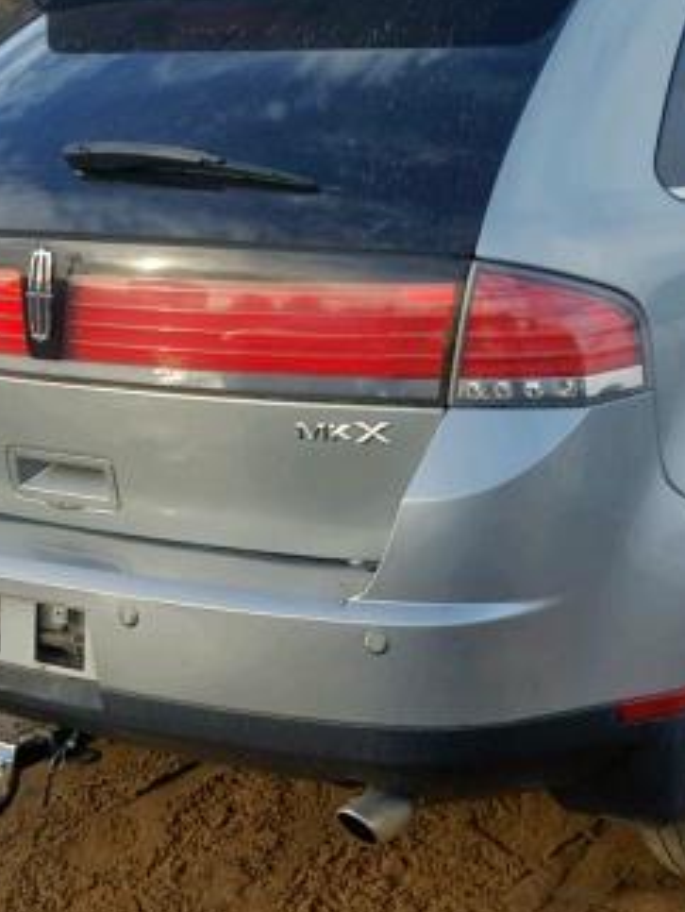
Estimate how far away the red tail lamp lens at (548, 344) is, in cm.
251.8
